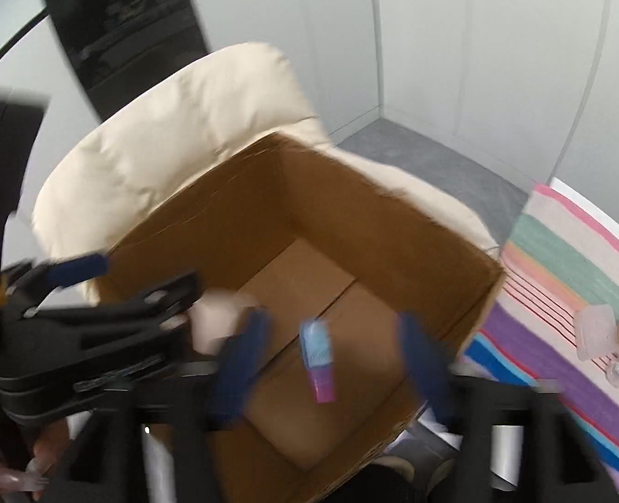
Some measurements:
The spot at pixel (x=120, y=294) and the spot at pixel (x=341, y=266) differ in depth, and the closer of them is the spot at pixel (x=120, y=294).
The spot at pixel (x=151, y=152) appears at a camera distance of 38 cm.
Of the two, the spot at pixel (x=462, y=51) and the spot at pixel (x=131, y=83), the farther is the spot at pixel (x=462, y=51).
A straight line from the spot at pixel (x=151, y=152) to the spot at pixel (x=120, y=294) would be 23 cm long.
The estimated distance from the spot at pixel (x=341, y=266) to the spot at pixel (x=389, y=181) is 14 cm.
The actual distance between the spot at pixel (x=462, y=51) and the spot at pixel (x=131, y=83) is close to 110 cm.
